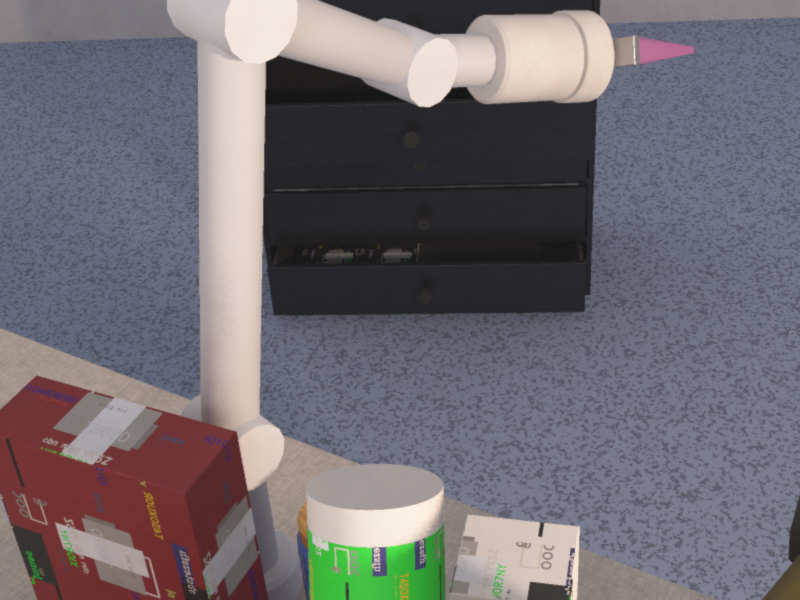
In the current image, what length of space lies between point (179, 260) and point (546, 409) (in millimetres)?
902

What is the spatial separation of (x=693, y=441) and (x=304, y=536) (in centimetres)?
136.3

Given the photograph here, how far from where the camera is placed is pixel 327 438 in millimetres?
2131

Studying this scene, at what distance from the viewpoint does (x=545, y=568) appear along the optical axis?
0.716 meters

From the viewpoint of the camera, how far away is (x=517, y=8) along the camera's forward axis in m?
2.070

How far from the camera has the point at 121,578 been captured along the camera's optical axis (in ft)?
2.673

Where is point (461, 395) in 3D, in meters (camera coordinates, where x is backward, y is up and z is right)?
(-2.201, -0.171, 0.110)

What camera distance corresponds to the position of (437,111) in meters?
2.034

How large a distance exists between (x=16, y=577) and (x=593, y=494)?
1176 millimetres

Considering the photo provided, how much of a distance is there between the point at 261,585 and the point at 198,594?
7.3 cm

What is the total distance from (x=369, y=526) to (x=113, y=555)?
0.383m

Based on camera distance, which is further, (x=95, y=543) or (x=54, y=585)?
(x=54, y=585)

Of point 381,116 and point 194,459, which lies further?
point 381,116

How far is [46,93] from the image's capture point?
10.893 ft

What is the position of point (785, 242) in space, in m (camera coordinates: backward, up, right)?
(-2.527, 0.118, 0.793)

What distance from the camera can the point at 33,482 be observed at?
2.604 ft

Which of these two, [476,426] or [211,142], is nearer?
[211,142]

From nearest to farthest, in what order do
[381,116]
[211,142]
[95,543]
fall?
1. [211,142]
2. [95,543]
3. [381,116]

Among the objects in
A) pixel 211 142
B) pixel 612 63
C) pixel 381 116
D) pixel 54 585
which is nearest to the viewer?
pixel 211 142

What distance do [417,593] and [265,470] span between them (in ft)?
1.305

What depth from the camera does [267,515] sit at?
906 mm

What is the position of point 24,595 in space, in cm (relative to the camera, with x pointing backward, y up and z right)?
(-97.1, -23.4, -29.7)

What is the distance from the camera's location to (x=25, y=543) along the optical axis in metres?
0.843
